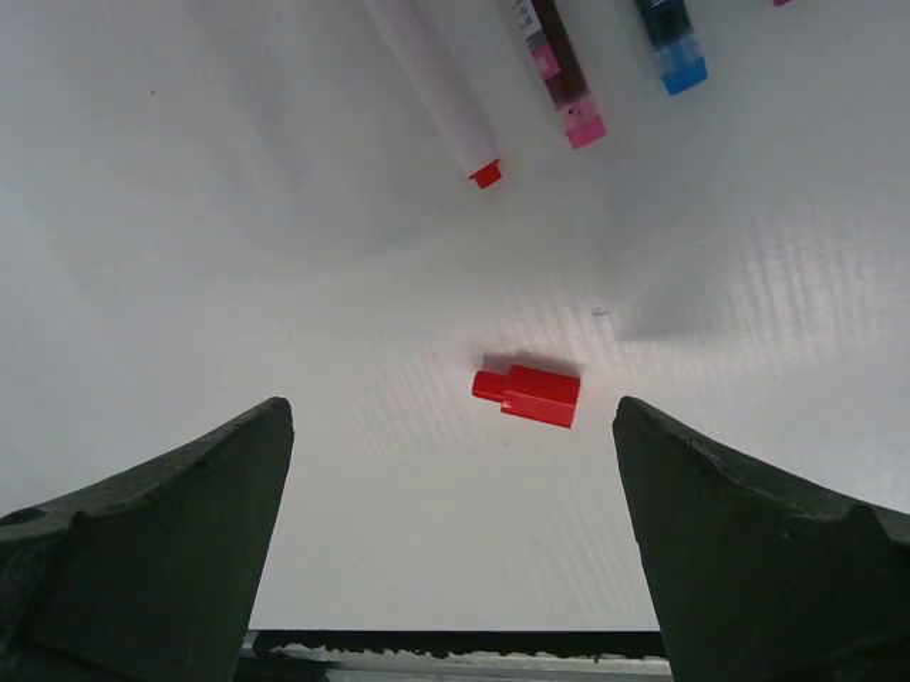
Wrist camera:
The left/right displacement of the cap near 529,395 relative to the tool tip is 2.4cm to the right.
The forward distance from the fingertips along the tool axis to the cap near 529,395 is 1.6cm.
